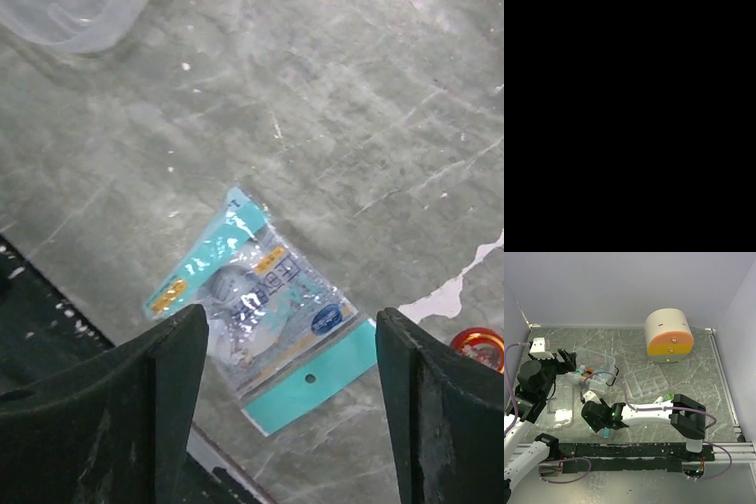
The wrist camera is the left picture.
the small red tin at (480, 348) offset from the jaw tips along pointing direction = 0.013 meters.
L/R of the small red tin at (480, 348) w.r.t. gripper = Right.
